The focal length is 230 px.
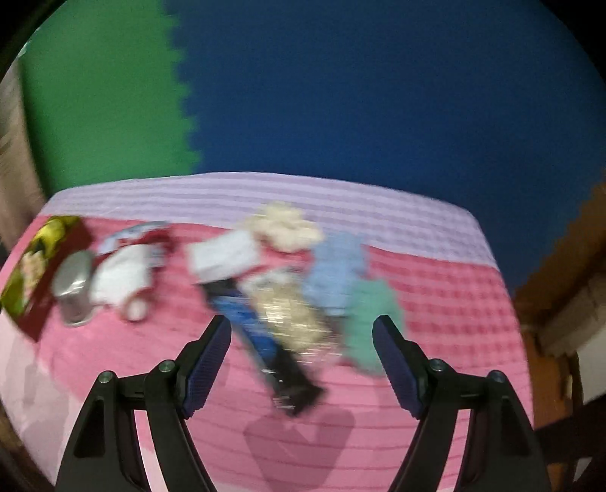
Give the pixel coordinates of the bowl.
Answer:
(74, 284)

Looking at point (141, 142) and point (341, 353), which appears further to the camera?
point (141, 142)

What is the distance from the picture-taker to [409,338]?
0.230 metres

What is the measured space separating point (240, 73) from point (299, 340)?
0.406 meters

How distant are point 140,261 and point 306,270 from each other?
0.205 metres

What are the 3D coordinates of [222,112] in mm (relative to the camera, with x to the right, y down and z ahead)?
(-146, -260, 345)

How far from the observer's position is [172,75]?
282mm

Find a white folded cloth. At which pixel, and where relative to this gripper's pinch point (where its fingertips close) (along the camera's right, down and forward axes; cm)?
(227,253), offset (-9.0, -4.0, 13.5)

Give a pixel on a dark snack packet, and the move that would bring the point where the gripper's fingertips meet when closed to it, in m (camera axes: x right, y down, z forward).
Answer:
[257,331], offset (-0.041, 0.030, 0.069)

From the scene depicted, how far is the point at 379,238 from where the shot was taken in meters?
0.334

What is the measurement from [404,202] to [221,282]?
339 millimetres

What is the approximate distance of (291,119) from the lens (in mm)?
351

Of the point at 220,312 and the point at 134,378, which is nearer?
the point at 134,378

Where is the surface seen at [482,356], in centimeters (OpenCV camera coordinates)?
(22.6, 12.6, 20.9)

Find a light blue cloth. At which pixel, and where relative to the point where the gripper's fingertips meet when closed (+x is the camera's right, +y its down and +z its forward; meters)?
(335, 273), offset (0.031, -0.020, 0.100)

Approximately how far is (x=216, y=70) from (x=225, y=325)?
0.408 metres

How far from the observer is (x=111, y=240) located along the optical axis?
25.5cm

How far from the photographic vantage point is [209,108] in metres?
0.340

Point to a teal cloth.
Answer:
(369, 322)

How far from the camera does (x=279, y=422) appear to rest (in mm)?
172

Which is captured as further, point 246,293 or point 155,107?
point 155,107

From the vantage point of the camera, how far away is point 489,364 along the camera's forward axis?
201mm
